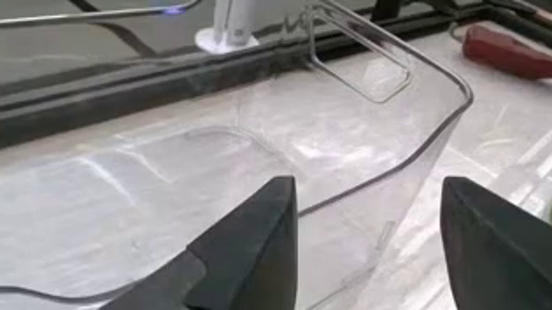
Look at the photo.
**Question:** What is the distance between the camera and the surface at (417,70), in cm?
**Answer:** 28.9cm

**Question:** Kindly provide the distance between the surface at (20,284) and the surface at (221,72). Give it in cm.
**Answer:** 22.4cm

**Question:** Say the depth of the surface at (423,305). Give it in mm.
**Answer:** 296mm

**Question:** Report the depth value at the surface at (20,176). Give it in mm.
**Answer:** 320mm

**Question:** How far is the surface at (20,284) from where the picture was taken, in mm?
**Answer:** 264mm

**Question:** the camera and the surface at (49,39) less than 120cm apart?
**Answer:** no

